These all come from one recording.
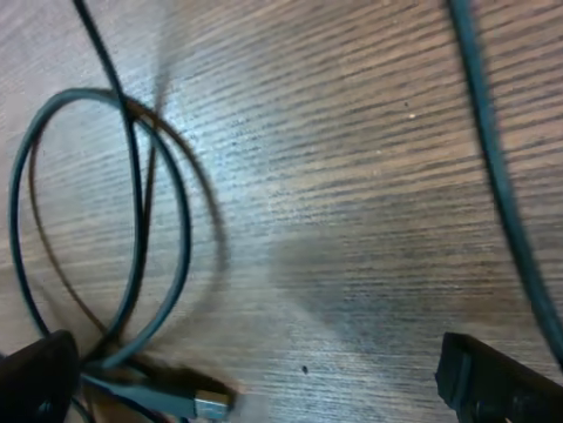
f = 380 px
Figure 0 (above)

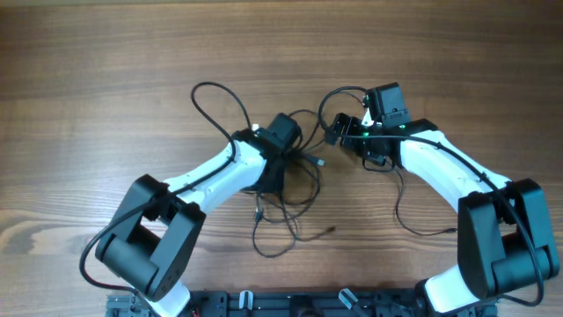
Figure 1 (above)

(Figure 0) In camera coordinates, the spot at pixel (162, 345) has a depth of 6 in.
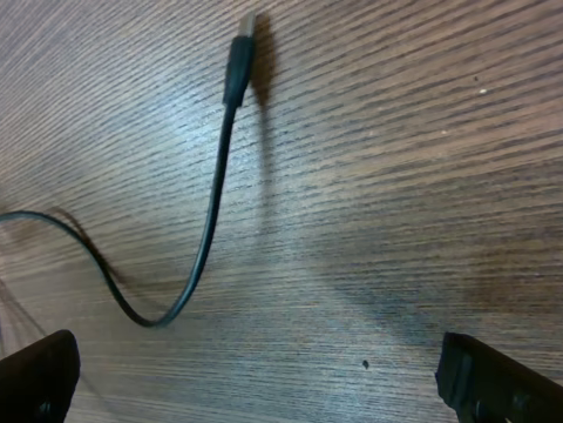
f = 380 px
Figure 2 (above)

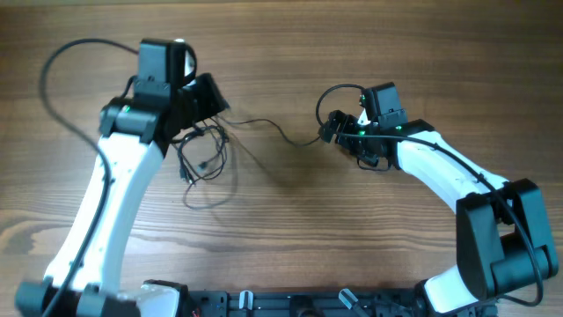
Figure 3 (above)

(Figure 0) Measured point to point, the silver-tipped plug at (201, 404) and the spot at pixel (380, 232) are 4 in apart.
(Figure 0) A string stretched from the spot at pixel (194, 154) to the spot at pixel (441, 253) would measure 3 in.
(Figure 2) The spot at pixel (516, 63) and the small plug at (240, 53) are 3 in apart.
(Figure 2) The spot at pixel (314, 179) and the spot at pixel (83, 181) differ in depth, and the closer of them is the spot at pixel (314, 179).
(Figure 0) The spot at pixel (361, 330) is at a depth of 5 in.
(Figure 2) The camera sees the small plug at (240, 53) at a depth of 5 in.
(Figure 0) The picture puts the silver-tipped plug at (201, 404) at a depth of 6 in.
